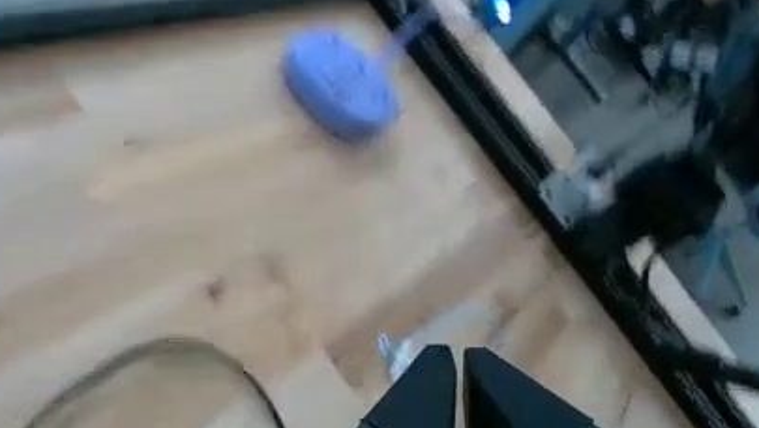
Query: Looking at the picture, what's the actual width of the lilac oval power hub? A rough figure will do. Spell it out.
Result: One hundred eight millimetres.
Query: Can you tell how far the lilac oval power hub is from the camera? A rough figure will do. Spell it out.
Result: Five hundred twenty-six millimetres.
